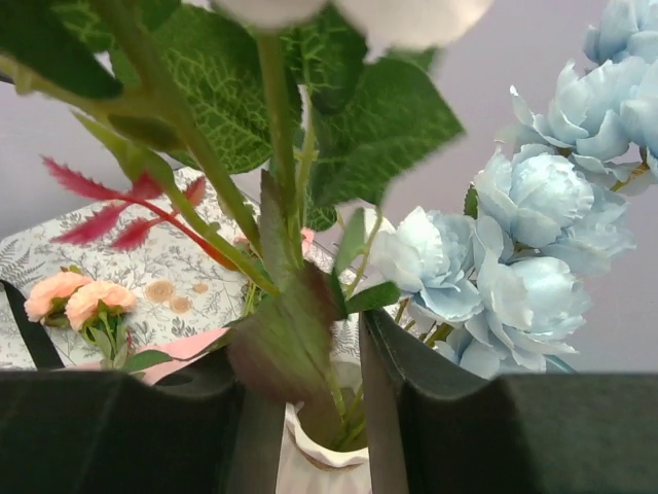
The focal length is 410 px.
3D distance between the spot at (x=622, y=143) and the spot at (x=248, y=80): 15.0 centimeters
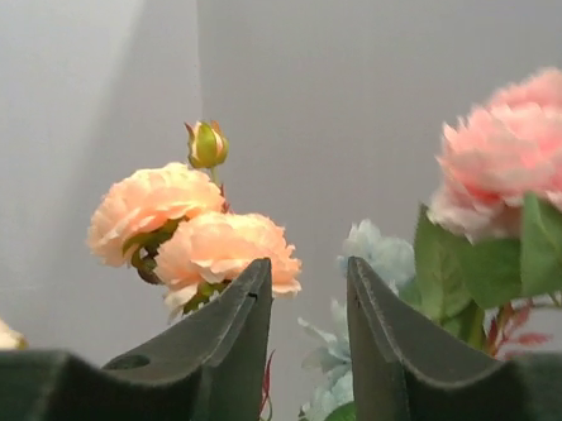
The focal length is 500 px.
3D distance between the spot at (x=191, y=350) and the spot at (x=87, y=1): 81.4 centimeters
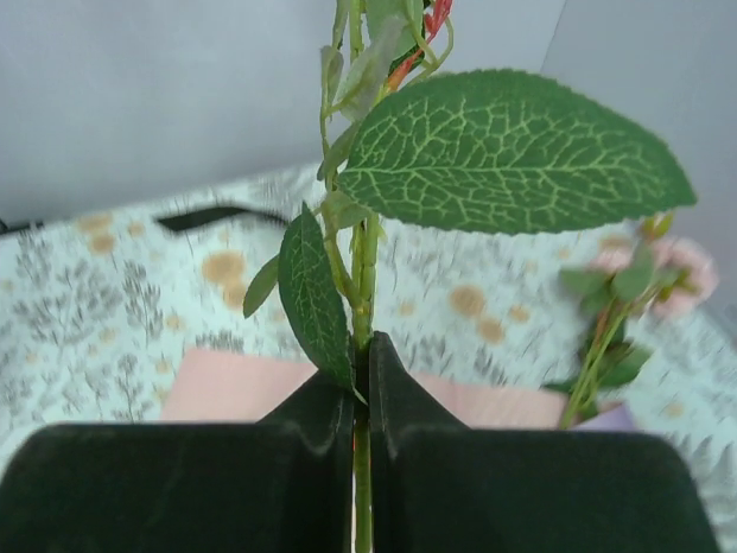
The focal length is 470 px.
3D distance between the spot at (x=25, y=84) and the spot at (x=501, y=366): 53.6 centimeters
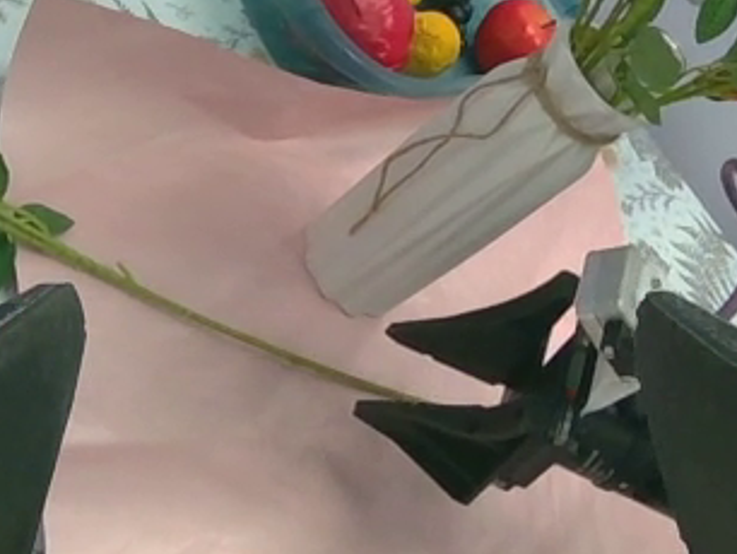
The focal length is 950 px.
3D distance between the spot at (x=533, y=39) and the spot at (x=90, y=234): 46.6 centimeters
